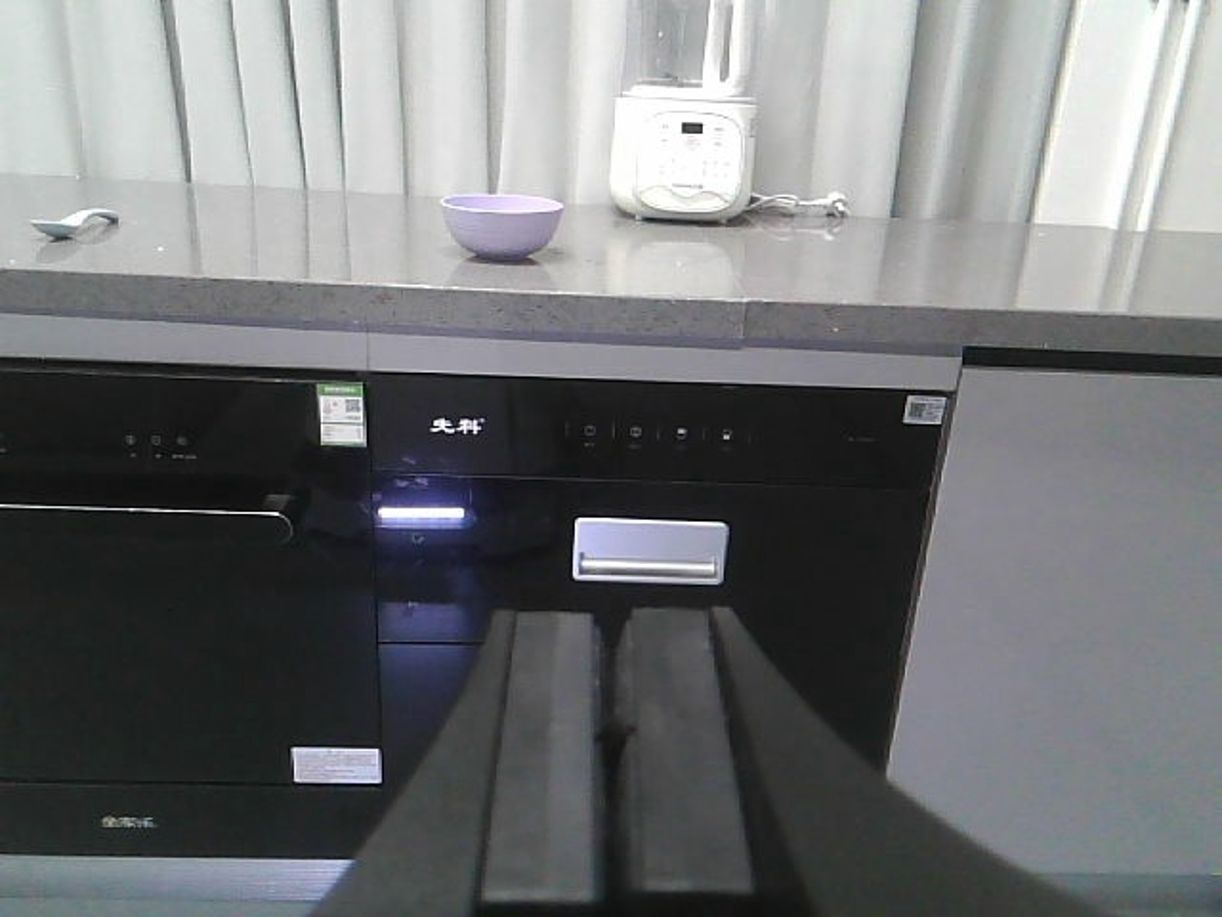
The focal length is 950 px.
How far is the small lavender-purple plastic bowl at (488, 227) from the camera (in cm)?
100.2
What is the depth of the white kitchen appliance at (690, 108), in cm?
130.4
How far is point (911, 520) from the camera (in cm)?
100.9
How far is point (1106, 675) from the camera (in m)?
1.079
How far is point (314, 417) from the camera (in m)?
0.943
